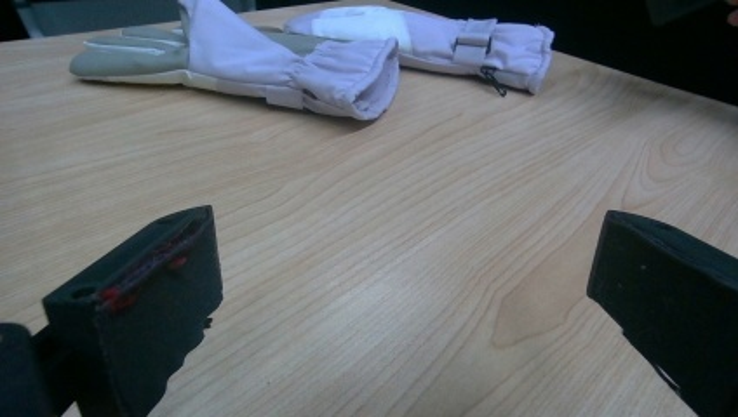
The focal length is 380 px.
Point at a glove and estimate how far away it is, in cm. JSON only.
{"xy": [489, 49], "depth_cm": 32.4}
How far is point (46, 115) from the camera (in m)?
0.251
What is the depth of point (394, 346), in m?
0.138
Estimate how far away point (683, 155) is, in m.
0.260
